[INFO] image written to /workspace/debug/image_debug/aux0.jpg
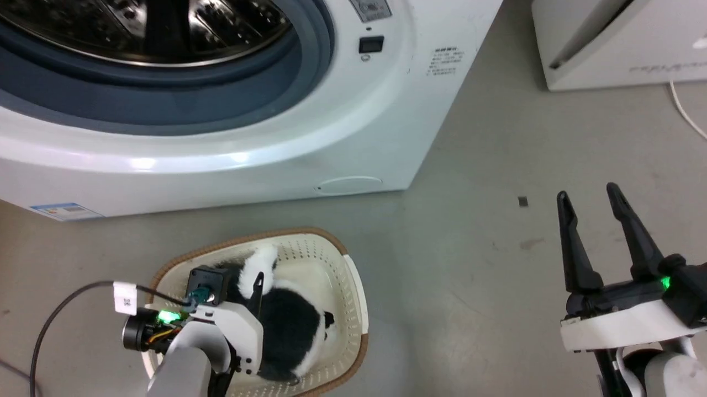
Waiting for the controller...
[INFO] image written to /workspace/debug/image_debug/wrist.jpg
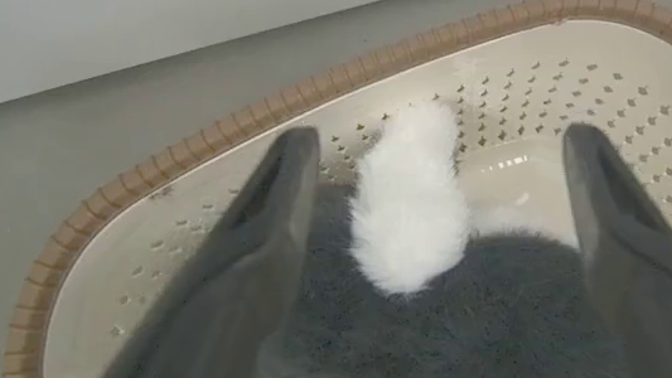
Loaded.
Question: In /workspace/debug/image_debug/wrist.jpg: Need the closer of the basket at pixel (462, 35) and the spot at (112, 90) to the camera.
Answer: basket at pixel (462, 35)

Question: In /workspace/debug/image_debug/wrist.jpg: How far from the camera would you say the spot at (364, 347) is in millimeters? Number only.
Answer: 281

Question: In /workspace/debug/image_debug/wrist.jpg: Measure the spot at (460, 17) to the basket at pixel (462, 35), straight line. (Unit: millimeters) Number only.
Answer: 161

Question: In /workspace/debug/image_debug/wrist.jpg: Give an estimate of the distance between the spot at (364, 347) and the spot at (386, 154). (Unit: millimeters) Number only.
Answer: 84

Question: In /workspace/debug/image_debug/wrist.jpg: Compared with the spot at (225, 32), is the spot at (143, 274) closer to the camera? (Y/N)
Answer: Y

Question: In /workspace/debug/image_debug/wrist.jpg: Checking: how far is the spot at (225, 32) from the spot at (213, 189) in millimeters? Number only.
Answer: 154

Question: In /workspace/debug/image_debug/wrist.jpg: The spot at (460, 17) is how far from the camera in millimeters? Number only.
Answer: 395

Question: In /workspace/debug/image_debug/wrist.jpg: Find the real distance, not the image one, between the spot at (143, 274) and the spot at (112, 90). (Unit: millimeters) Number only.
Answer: 193

